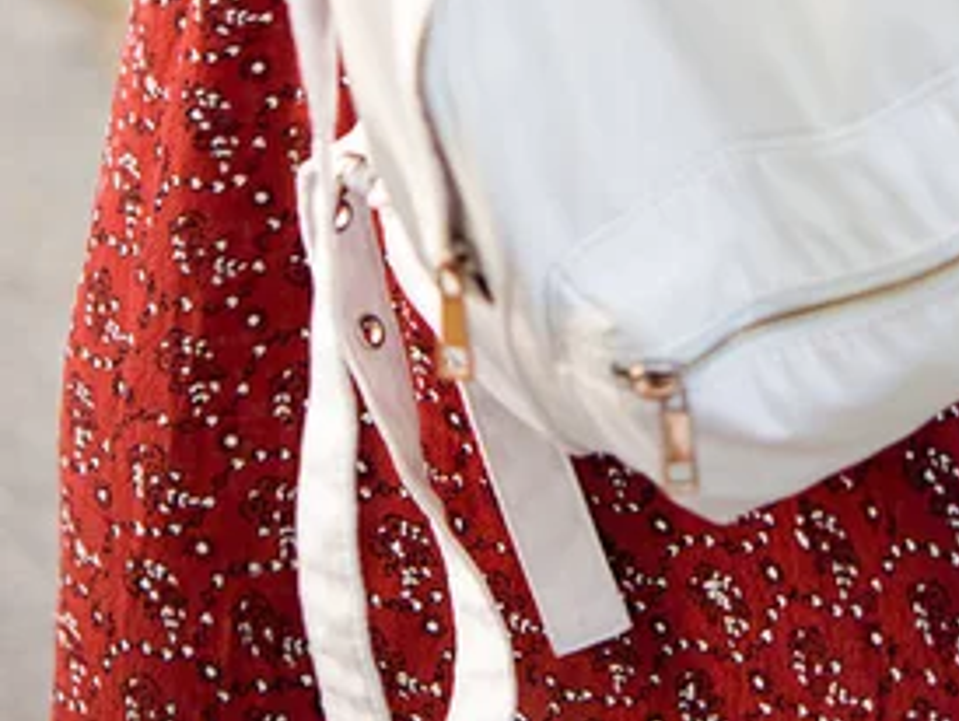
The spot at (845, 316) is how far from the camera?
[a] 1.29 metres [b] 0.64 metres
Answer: a
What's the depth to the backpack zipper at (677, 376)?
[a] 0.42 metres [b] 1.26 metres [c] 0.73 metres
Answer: b
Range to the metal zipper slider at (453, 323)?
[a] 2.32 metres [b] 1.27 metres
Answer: b
